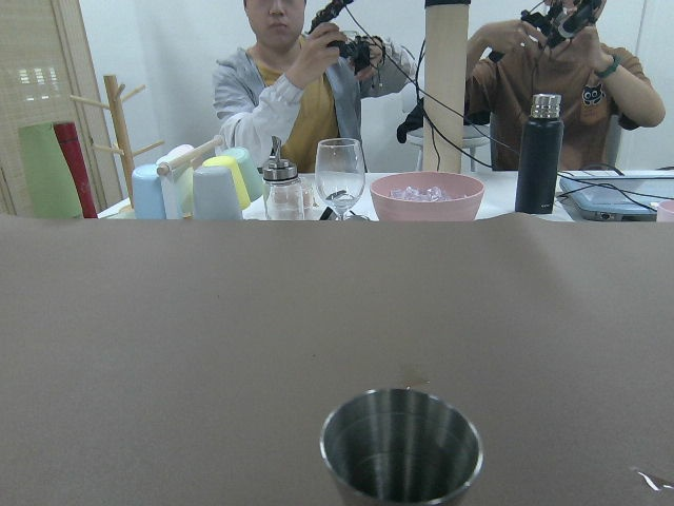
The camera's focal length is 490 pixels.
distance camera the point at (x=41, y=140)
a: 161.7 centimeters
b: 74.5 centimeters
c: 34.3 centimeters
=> b
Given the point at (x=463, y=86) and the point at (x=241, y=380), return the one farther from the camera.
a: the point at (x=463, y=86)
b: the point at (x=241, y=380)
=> a
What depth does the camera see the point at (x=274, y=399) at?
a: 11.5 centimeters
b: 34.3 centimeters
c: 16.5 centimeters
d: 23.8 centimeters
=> b
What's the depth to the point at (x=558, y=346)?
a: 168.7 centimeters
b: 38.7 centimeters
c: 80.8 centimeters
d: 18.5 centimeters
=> b
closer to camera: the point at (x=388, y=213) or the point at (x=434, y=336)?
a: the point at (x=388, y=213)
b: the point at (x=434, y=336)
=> b
